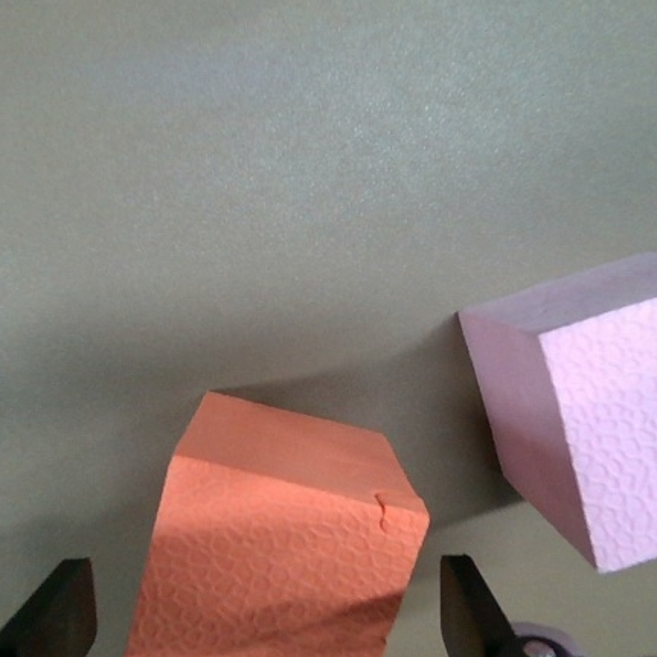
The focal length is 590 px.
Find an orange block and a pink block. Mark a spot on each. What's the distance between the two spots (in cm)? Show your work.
Orange block: at (291, 525), depth ≈ 12.9 cm
Pink block: at (633, 375), depth ≈ 12.6 cm
Difference across the image ≈ 8.0 cm
Depth difference = 12.9 − 12.6 = 0.3 cm
Distance = √(difference across the image² + depth difference²) = √(8.0² + 0.3²) = 8.0 cm
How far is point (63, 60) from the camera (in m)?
0.17
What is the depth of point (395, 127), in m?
0.17
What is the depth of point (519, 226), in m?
0.18
